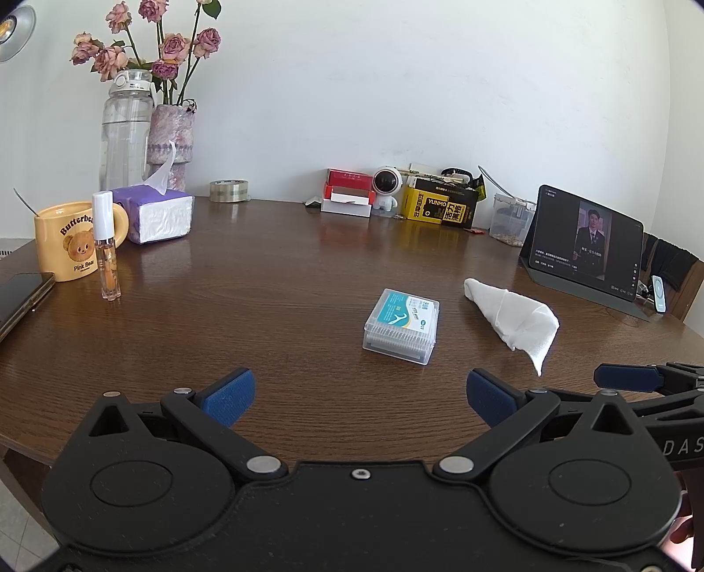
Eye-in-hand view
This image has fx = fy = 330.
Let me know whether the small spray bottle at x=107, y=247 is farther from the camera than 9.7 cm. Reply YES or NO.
YES.
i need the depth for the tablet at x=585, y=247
Somewhere near 56.6 cm.
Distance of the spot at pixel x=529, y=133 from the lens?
Close to 83.7 cm.
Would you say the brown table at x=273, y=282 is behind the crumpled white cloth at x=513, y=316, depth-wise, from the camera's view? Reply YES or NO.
YES.
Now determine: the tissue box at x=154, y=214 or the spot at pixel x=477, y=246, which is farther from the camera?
The spot at pixel x=477, y=246 sits farther back.
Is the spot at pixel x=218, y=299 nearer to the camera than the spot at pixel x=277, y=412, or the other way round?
That would be the spot at pixel x=277, y=412.
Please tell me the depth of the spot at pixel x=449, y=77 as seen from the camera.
Somewhere near 74.2 cm.
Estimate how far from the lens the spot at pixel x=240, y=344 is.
Its depth is about 23.8 cm.
